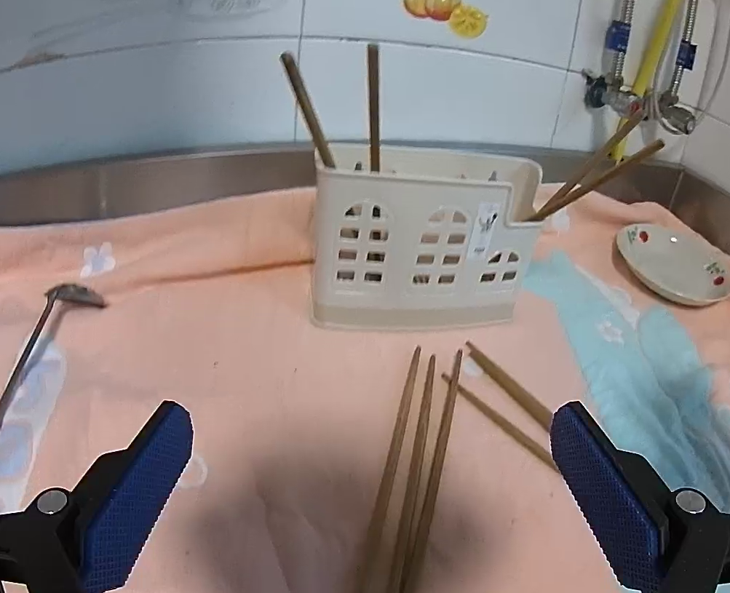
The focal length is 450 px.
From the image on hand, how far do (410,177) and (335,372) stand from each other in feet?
0.516

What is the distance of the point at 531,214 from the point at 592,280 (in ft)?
0.584

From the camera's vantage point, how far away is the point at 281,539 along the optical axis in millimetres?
229

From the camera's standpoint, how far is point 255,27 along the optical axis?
351mm

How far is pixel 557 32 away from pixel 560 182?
19.6 centimetres

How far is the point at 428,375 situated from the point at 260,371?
0.427 feet

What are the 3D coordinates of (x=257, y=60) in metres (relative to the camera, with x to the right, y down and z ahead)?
(-0.102, -0.222, 0.372)

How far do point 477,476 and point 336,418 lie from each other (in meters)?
0.105

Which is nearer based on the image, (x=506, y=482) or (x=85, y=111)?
(x=506, y=482)

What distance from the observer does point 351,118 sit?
0.437m

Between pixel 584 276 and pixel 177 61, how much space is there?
1.657 feet

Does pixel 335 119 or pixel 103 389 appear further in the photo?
pixel 335 119

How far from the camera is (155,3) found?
0.306 metres

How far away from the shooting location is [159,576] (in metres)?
0.195

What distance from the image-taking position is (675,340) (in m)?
0.408

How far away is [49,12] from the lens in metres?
0.270

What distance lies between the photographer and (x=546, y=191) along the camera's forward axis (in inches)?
20.71

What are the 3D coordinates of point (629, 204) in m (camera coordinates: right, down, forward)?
(0.388, -0.131, 0.565)

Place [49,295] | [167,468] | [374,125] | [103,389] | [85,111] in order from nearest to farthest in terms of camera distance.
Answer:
[167,468], [374,125], [103,389], [49,295], [85,111]

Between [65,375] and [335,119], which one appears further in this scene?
[335,119]

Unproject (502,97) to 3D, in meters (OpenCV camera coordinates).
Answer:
(0.160, -0.231, 0.468)

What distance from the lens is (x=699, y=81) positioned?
20.50 inches

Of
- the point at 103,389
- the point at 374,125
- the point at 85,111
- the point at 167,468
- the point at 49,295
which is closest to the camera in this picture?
the point at 167,468
